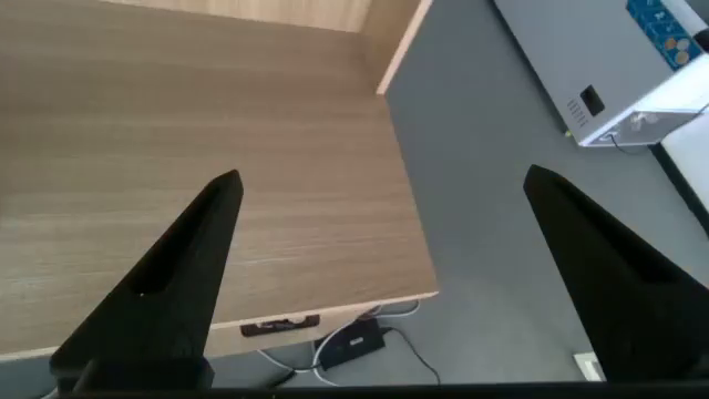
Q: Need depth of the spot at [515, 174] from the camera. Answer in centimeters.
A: Close to 174.2cm.
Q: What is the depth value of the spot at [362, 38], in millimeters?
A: About 660mm.
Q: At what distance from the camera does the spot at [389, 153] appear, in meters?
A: That's 0.565m.
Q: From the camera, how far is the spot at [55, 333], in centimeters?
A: Approximately 33.2cm.
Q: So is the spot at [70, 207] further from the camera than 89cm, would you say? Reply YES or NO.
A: NO
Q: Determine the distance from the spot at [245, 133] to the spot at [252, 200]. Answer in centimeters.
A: roughly 9.8cm
